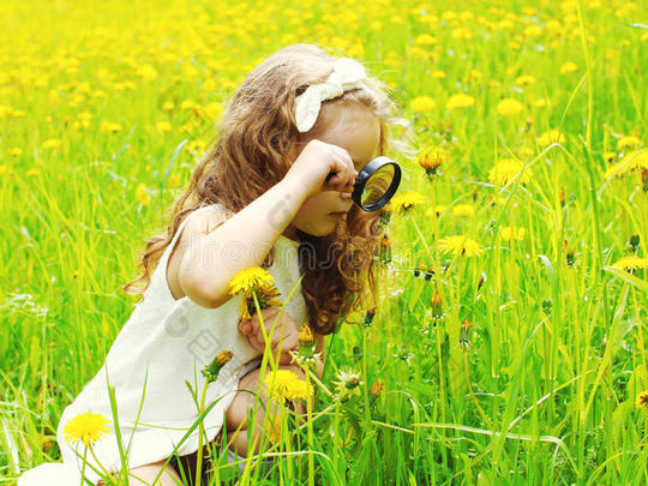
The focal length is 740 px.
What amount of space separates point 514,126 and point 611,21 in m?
1.19

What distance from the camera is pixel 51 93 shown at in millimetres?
3344

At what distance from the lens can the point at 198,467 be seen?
3.21 ft

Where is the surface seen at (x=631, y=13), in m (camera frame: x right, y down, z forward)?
(1.34, -1.00, 3.24)

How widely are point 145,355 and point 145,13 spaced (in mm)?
4481

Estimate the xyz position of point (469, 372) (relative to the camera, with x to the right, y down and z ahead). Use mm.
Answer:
(252, 224, 1291)

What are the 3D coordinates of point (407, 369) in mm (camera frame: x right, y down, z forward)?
(138, 208, 1230)

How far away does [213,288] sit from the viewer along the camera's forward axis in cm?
102

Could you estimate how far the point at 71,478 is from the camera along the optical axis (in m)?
1.21

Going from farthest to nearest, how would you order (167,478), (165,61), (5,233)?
(165,61), (5,233), (167,478)

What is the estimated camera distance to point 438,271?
1.07 meters

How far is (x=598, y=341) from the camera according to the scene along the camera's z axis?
1.36 m

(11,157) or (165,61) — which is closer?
(11,157)

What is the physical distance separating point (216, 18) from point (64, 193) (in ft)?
9.32

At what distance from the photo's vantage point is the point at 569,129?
2389mm

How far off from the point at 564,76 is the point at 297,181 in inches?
80.0

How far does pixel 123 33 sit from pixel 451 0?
6.69ft

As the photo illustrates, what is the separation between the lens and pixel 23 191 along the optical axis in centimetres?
217

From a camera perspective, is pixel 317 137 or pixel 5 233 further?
pixel 5 233

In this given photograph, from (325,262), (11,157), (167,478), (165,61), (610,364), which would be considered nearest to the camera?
(610,364)

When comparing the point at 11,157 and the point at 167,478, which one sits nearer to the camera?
the point at 167,478

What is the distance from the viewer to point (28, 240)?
1.99 metres

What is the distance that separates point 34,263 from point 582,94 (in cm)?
192
